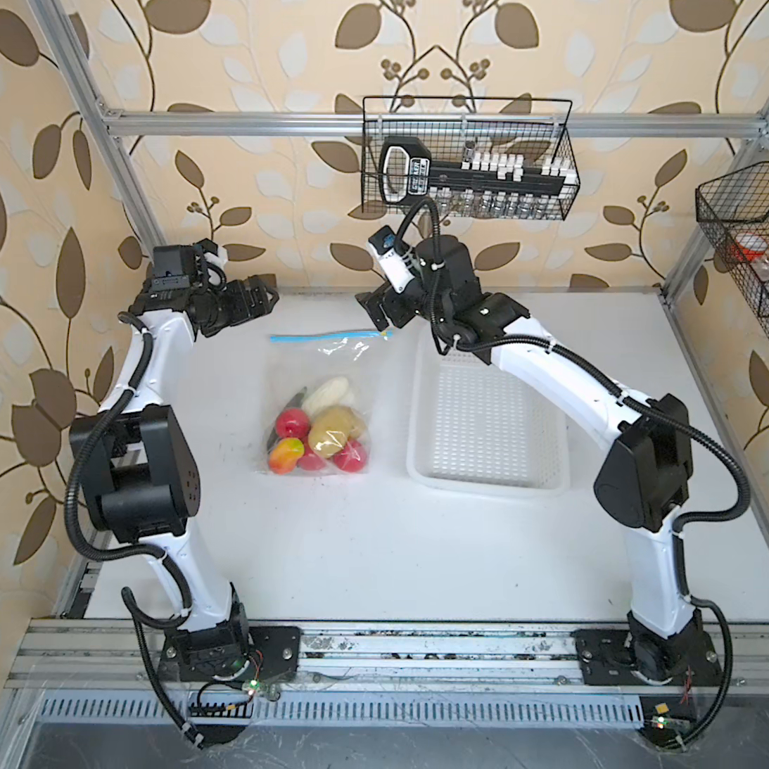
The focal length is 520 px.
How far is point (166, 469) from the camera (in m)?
0.50
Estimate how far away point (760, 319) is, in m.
0.76
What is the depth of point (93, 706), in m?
0.72
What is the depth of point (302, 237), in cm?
114.0
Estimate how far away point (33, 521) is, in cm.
77.9
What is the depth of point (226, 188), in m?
1.06
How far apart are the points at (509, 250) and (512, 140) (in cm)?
28.4
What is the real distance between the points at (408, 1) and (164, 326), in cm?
61.5
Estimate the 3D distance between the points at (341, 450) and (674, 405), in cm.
52.9
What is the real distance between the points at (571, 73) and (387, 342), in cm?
58.7
